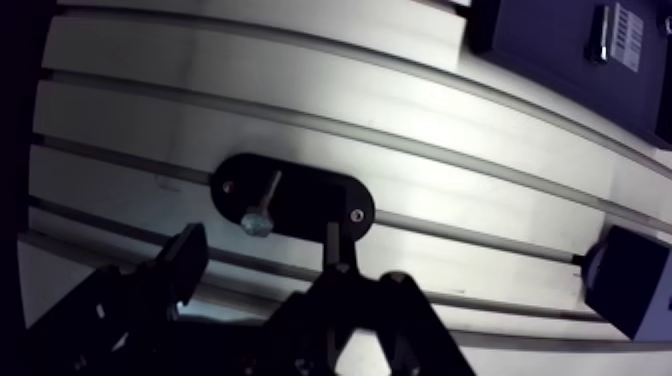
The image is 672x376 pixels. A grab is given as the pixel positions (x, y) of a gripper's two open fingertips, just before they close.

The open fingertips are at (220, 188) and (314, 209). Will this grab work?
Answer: Yes

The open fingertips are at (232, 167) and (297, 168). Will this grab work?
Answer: No

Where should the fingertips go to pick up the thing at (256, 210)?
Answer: [[232, 197], [296, 199]]

